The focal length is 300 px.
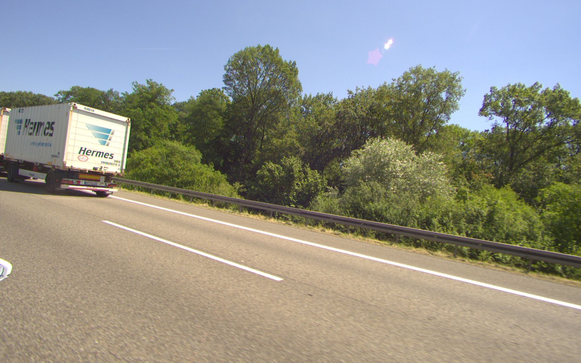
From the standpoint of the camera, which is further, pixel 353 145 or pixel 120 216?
pixel 353 145

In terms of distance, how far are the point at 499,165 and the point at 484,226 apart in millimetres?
33951

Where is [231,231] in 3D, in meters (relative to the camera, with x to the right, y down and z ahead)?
(-1.93, 1.28, 9.47)

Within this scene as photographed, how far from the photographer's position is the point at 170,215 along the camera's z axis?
37.1ft

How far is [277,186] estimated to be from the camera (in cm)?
1878

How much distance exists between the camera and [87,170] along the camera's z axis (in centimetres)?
1224

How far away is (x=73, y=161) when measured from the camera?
1183 cm

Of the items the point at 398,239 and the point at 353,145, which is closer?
the point at 398,239

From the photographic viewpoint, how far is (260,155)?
47.8m

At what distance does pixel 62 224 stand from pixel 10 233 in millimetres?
1473

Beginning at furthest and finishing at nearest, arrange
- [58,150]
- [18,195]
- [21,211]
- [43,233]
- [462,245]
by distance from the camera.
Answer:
[58,150] → [18,195] → [462,245] → [21,211] → [43,233]

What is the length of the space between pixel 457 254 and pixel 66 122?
55.5 ft

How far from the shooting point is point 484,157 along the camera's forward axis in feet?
150

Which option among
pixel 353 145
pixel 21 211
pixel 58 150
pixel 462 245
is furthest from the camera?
pixel 353 145

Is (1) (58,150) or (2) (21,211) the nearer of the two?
(2) (21,211)

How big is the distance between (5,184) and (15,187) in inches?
42.8

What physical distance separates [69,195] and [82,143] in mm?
2201

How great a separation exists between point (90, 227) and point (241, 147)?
49.2 m

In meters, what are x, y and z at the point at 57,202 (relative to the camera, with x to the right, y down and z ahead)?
(-8.38, 0.46, 10.67)

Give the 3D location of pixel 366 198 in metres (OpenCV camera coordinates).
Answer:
(3.84, 0.44, 15.41)

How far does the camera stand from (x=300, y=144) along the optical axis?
45.0 m

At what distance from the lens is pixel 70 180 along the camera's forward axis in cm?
1238

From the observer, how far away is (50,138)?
13249mm
